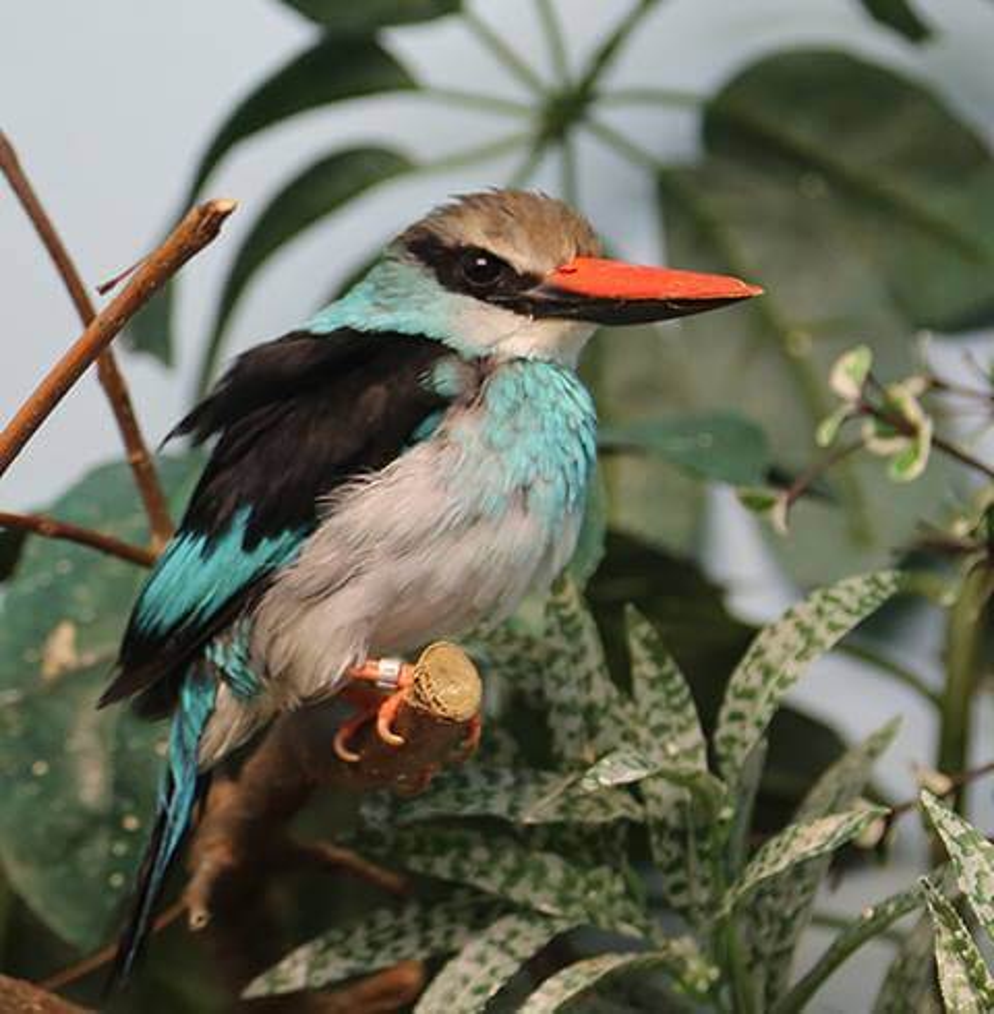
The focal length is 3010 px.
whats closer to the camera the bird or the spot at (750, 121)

the bird

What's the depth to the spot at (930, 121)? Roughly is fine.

around 94 cm

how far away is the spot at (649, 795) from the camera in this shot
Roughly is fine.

around 72 cm

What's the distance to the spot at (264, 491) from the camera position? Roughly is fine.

around 69 cm

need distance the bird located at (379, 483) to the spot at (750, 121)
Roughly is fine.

around 30 cm

